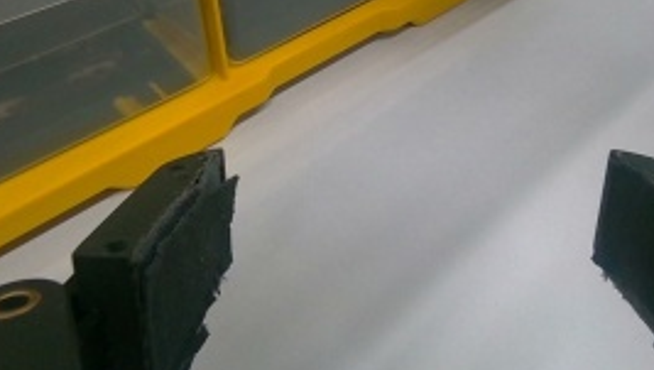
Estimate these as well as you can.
Input: Is the point at x=378, y=1 nearer to the camera than the point at x=471, y=309, or the other way round?
Output: The point at x=471, y=309 is closest.
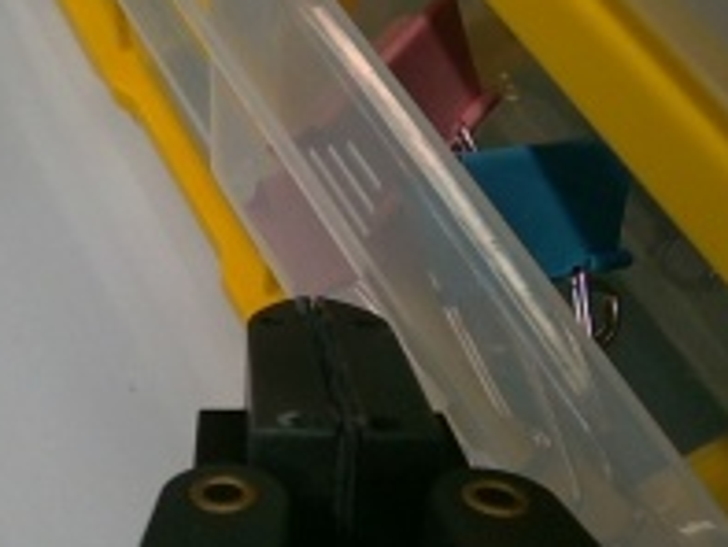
Input: Is the point at x=53, y=415 nearer to the camera than the point at x=474, y=489, or the other way round?
Output: The point at x=474, y=489 is closest.
